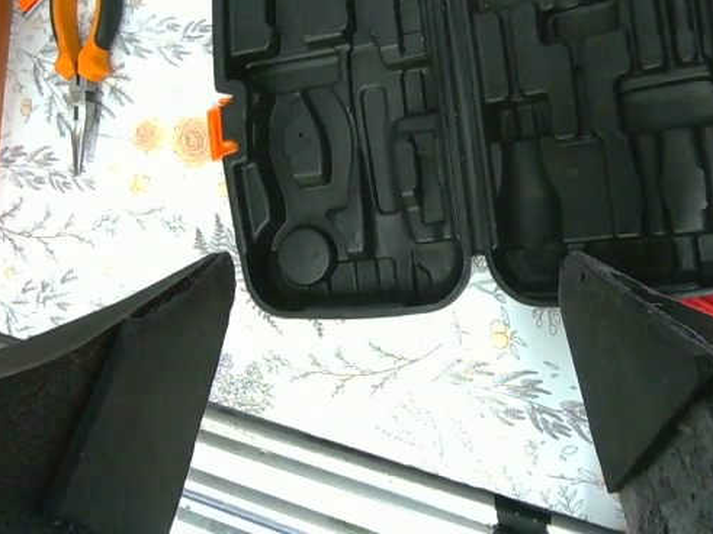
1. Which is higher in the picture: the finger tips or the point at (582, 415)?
the finger tips
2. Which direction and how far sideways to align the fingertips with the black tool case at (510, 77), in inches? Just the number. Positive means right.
+2.5
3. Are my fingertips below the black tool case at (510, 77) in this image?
yes
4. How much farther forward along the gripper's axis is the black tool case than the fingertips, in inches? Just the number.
6.8
